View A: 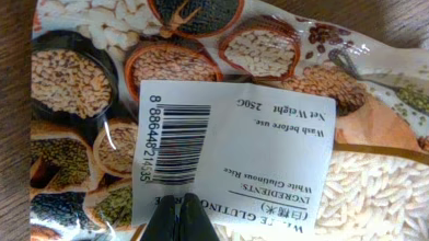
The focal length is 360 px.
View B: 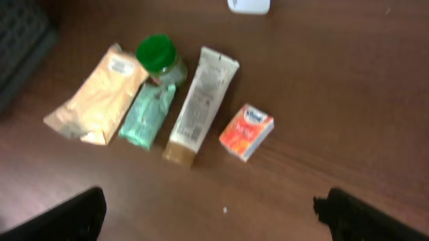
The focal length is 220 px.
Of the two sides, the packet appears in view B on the left.
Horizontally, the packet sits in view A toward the right.
